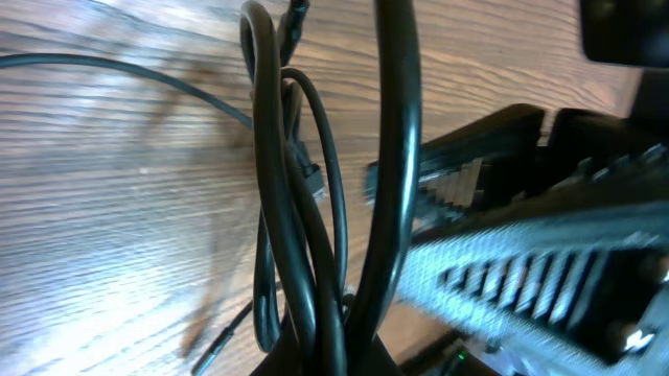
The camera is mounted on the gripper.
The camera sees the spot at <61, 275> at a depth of 6.6 in.
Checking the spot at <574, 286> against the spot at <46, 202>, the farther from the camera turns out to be the spot at <46, 202>.
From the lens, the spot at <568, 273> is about 3.6 in away.
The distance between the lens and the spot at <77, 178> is 6.4 in.
